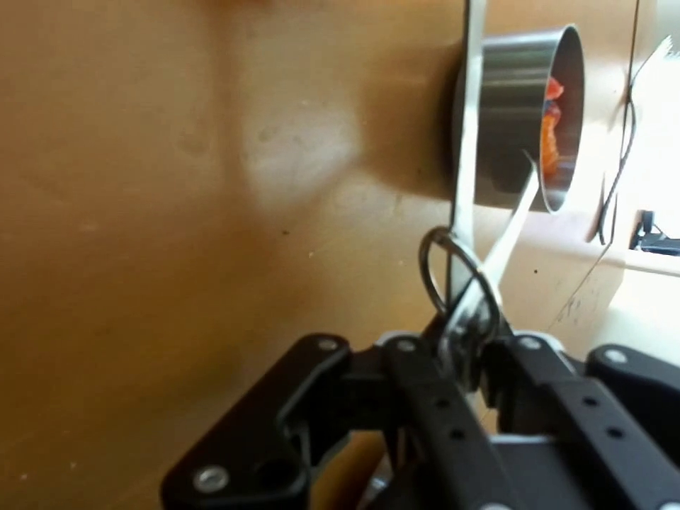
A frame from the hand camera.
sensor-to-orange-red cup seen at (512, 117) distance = 0.170 m
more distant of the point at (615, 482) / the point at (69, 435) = the point at (69, 435)
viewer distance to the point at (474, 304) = 0.151 m
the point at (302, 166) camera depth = 0.141 m
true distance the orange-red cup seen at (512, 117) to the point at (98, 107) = 0.126 m
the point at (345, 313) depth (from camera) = 0.167 m
